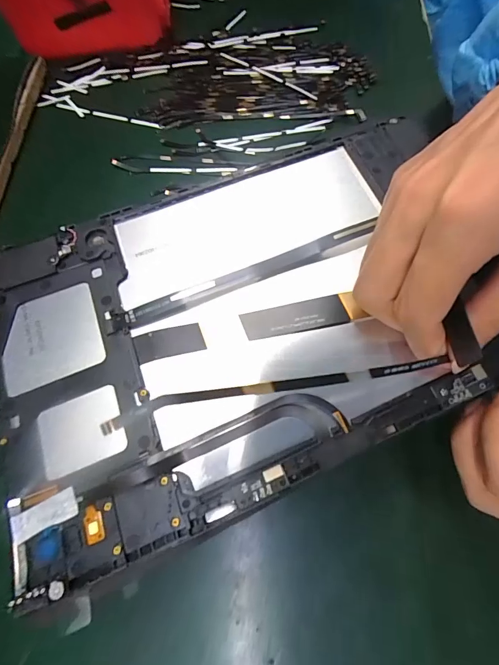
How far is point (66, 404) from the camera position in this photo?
0.163m

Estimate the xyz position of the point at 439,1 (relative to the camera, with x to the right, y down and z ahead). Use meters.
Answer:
(0.383, -0.670, 0.639)

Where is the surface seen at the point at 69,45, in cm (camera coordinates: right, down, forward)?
(-16.5, -26.7, 32.2)

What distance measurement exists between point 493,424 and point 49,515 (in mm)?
173

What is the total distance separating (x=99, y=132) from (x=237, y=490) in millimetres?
304

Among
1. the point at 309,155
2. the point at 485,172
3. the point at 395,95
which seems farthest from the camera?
the point at 395,95

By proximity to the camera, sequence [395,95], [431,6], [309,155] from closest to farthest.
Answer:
[309,155] < [395,95] < [431,6]

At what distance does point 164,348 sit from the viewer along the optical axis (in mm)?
166

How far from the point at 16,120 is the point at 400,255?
33.5 centimetres

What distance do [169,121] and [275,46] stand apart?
0.128m

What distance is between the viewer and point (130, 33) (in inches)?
12.35

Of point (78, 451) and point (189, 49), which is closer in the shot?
point (78, 451)

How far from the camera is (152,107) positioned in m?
0.305

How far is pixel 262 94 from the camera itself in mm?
296

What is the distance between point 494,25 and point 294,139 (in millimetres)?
172

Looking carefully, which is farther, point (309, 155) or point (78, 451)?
point (309, 155)

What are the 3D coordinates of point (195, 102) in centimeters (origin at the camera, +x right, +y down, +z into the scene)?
(-4.6, -20.0, 29.9)

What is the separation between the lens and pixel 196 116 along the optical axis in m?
0.294

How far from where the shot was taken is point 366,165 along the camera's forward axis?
0.184 m

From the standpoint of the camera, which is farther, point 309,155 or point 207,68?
point 207,68

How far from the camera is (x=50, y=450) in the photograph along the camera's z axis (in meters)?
0.157

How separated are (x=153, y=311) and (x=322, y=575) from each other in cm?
16.2

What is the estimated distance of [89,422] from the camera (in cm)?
15.9
